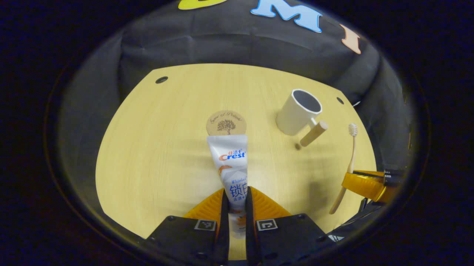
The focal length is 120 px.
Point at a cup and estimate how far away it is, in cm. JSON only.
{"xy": [301, 109], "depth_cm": 20.6}
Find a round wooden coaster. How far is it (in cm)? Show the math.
Position in the image: (217, 126)
Opposite edges: (206, 123), (245, 121)
Size in the image = sqrt((245 - 206)^2 + (123 - 121)^2) = 39 px
Actual size ≈ 9.8 cm
Depth = focal length * actual size / size in the image = 120 * 9.8 / 39 = 30.2 cm
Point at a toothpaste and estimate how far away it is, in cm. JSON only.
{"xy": [227, 146], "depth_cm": 9.9}
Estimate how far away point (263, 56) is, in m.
0.530
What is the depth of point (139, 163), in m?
0.204
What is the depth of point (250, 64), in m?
0.588
